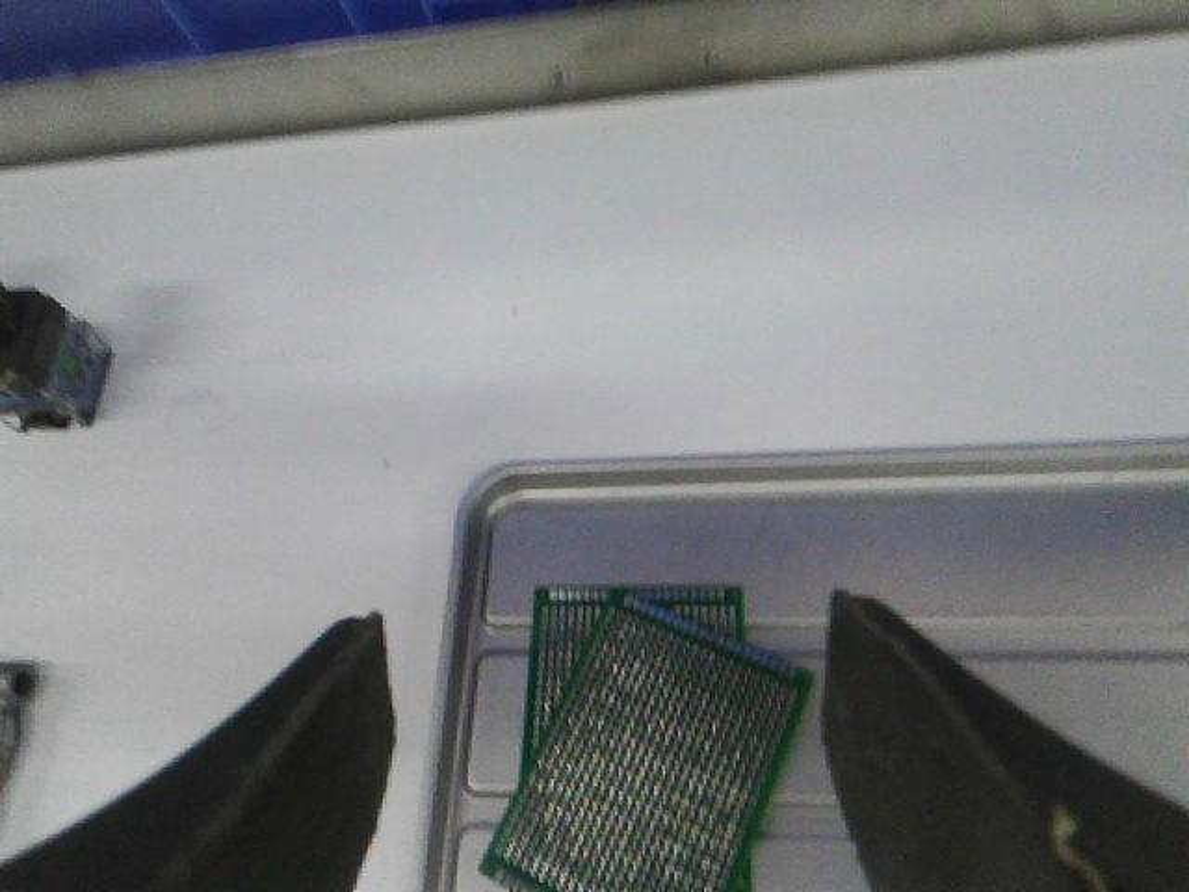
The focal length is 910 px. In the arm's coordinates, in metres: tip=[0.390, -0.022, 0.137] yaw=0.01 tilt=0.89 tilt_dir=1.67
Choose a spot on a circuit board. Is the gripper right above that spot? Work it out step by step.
Circuit board: pixel (647, 770)
Going straight down, the gripper lands at: (672, 819)
Error right in the picture ≈ -0.006 m
Error up in the picture ≈ 0.012 m
Picture right, in the arm's axes = (cos(yaw), sin(yaw)) = (cos(0.01), sin(0.01)) = (1.000, 0.010)
Picture up, in the arm's axes = (-sin(yaw), cos(yaw)) = (-0.010, 1.000)
Move = error right × picture right + error up × picture up = -0.006 × (1.000, 0.010) + 0.012 × (-0.010, 1.000) = (-0.006, 0.012) m
Goal = tip + move = (0.390, -0.022) + (-0.006, 0.012) = (0.384, -0.010) m
Length of the move = √((-0.006)² + 0.012²) = 0.013 m
Lined up (within 0.02 m)? 0.013 < 0.02, so yes
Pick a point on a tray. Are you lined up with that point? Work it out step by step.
Tray: pixel (744, 480)
Going straight down, the gripper lands at: (672, 819)
Error right in the picture ≈ 0.027 m
Error up in the picture ≈ 0.093 m
Picture right, in the arm's axes = (cos(yaw), sin(yaw)) = (cos(0.01), sin(0.01)) = (1.000, 0.010)
Picture up, in the arm's axes = (-sin(yaw), cos(yaw)) = (-0.010, 1.000)
Move = error right × picture right + error up × picture up = 0.027 × (1.000, 0.010) + 0.093 × (-0.010, 1.000) = (0.026, 0.093) m
Goal = tip + move = (0.390, -0.022) + (0.026, 0.093) = (0.416, 0.071) m
Length of the move = √(0.026² + 0.093²) = 0.097 m
Lined up (within 0.02 m)? 0.097 ≥ 0.02, so no
